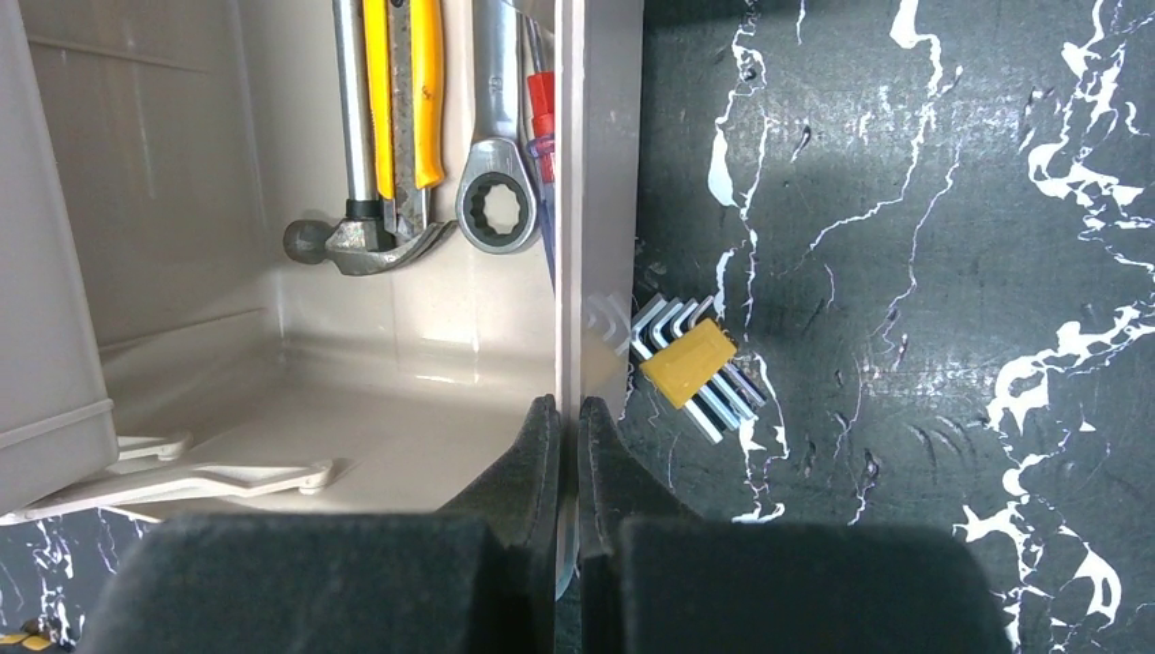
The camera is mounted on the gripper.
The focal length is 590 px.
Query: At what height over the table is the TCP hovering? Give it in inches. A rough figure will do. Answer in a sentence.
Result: The tool tip's height over the table is 4in.
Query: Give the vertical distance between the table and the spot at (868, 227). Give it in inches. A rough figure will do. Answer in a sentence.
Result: The spot at (868, 227) is 0in above the table.
